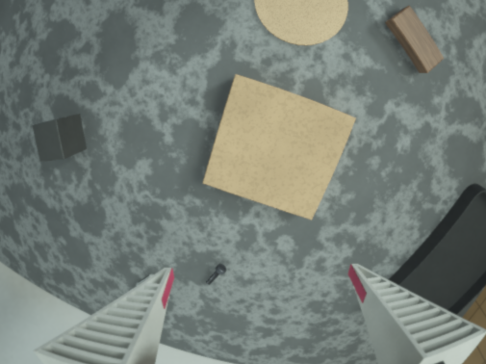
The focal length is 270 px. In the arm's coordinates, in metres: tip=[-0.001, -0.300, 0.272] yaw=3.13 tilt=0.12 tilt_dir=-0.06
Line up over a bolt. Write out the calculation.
Bolt: pixel (219, 270)
Going straight down, the gripper lands at: (269, 161)
Error right in the picture ≈ -0.060 m
Error up in the picture ≈ -0.160 m
Picture right, in the arm's axes = (cos(yaw), sin(yaw)) = (cos(3.13), sin(3.13)) = (-1.000, 0.012)
Picture up, in the arm's axes = (-sin(yaw), cos(yaw)) = (-0.012, -1.000)
Move = error right · picture right + error up · picture up = -0.060 · (-1.000, 0.012) + (-0.160) · (-0.012, -1.000) = (0.062, 0.159) m
New position = tip + move = (-0.001, -0.300) + (0.062, 0.159) = (0.061, -0.141) m
Length of the move = √(0.062² + 0.159²) = 0.171 m
Lined up already (within 0.02 m)? 0.171 ≥ 0.02, so no
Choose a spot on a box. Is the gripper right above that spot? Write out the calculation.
Box: pixel (276, 147)
Going straight down, the gripper lands at: (269, 161)
Error right in the picture ≈ 0.007 m
Error up in the picture ≈ 0.015 m
Picture right, in the arm's axes = (cos(yaw), sin(yaw)) = (cos(3.13), sin(3.13)) = (-1.000, 0.012)
Picture up, in the arm's axes = (-sin(yaw), cos(yaw)) = (-0.012, -1.000)
Move = error right · picture right + error up · picture up = 0.007 · (-1.000, 0.012) + 0.015 · (-0.012, -1.000) = (-0.007, -0.015) m
New position = tip + move = (-0.001, -0.300) + (-0.007, -0.015) = (-0.008, -0.315) m
Length of the move = √((-0.007)² + (-0.015)²) = 0.017 m
Lined up (within 0.02 m)? 0.017 < 0.02, so yes
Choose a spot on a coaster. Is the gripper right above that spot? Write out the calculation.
Coaster: pixel (300, 2)
Going straight down, the gripper lands at: (269, 161)
Error right in the picture ≈ 0.033 m
Error up in the picture ≈ 0.172 m
Picture right, in the arm's axes = (cos(yaw), sin(yaw)) = (cos(3.13), sin(3.13)) = (-1.000, 0.012)
Picture up, in the arm's axes = (-sin(yaw), cos(yaw)) = (-0.012, -1.000)
Move = error right · picture right + error up · picture up = 0.033 · (-1.000, 0.012) + 0.172 · (-0.012, -1.000) = (-0.035, -0.172) m
New position = tip + move = (-0.001, -0.300) + (-0.035, -0.172) = (-0.036, -0.472) m
Length of the move = √((-0.035)² + (-0.172)²) = 0.176 m
Lined up (within 0.02 m)? 0.176 ≥ 0.02, so no
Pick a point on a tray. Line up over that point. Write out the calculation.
Tray: pixel (461, 251)
Going straight down, the gripper lands at: (269, 161)
Error right in the picture ≈ 0.324 m
Error up in the picture ≈ -0.143 m
Picture right, in the arm's axes = (cos(yaw), sin(yaw)) = (cos(3.13), sin(3.13)) = (-1.000, 0.012)
Picture up, in the arm's axes = (-sin(yaw), cos(yaw)) = (-0.012, -1.000)
Move = error right · picture right + error up · picture up = 0.324 · (-1.000, 0.012) + (-0.143) · (-0.012, -1.000) = (-0.322, 0.147) m
New position = tip + move = (-0.001, -0.300) + (-0.322, 0.147) = (-0.323, -0.153) m
Length of the move = √((-0.322)² + 0.147²) = 0.354 m
Lined up already (within 0.02 m)? 0.354 ≥ 0.02, so no
